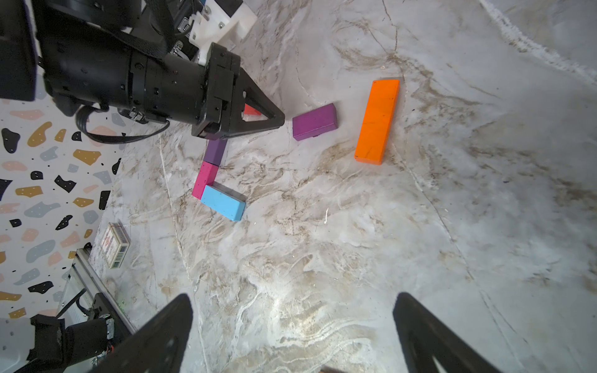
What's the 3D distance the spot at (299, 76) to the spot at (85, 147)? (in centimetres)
Approximately 63.5 centimetres.
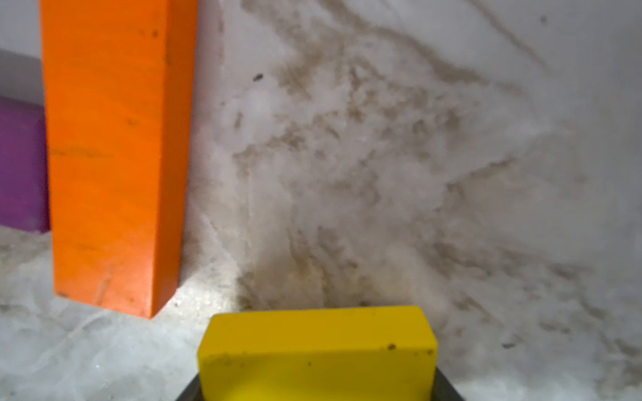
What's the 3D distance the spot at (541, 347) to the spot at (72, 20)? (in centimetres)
Approximately 14.6 centimetres.
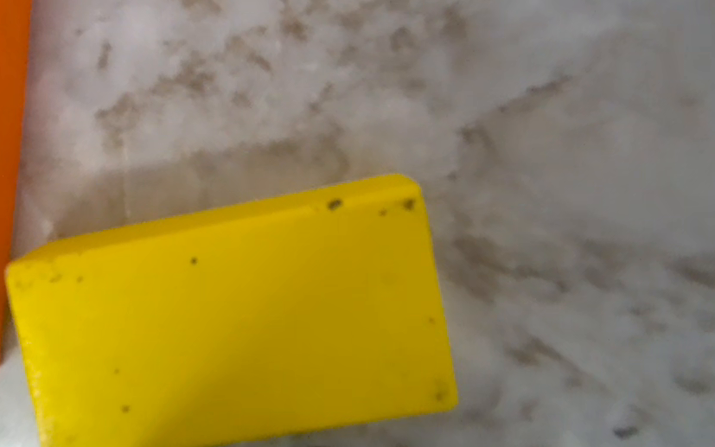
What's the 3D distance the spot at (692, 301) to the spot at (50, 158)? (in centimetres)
Approximately 10.4 centimetres.
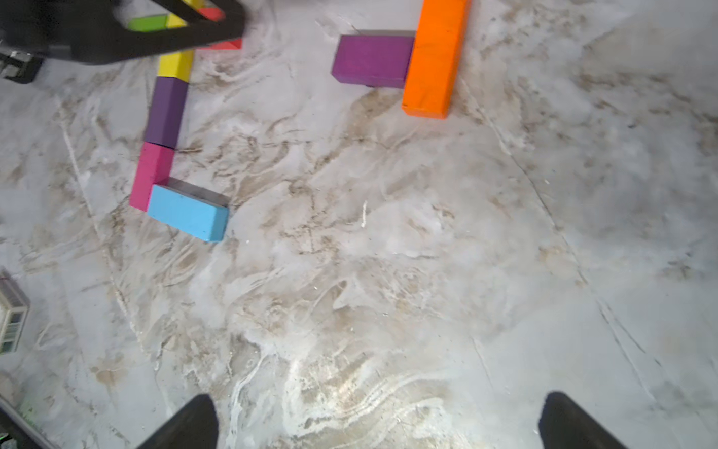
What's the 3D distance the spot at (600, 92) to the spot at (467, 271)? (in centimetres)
Approximately 12.2 centimetres.
